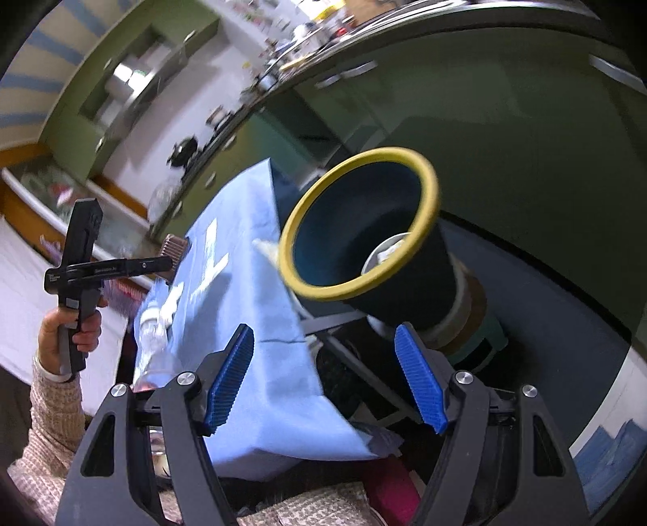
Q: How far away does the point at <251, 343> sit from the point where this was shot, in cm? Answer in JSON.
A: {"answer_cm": 11.2}
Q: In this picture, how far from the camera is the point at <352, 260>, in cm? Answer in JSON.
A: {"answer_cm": 42.9}
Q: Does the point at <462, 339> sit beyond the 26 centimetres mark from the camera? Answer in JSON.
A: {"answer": true}
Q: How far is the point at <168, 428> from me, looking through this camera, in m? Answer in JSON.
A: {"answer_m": 0.049}
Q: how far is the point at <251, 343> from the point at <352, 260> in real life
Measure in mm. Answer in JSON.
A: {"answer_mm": 332}
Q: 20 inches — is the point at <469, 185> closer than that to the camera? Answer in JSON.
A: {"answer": false}
